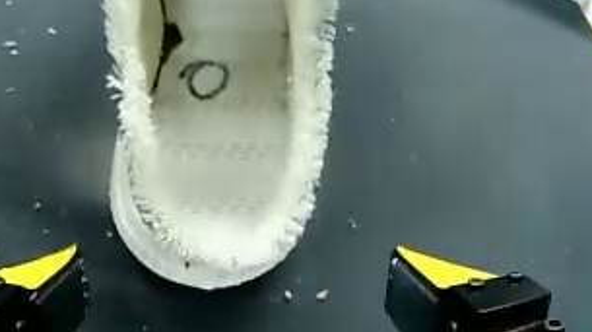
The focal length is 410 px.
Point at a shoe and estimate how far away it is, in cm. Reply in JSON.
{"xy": [214, 24], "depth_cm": 20.6}
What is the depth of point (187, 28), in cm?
20.4
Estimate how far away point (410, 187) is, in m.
0.192
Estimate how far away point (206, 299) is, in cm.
14.5
